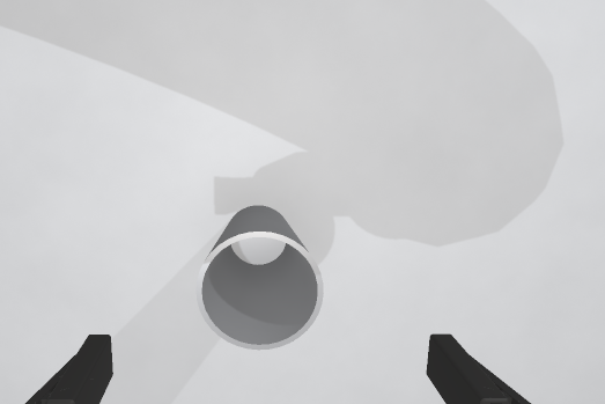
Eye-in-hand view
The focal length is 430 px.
| nearest to gripper (point (559, 146) | the cup seen at (259, 283)) | the cup seen at (259, 283) |
| jaw alignment to point (591, 54) | 218 millimeters right; 112 millimeters up |
| gripper advance to level with point (476, 318) | 158 millimeters |
| point (591, 54) z distance from camera | 279 millimeters |
| side shift to align with point (476, 318) | 163 millimeters right |
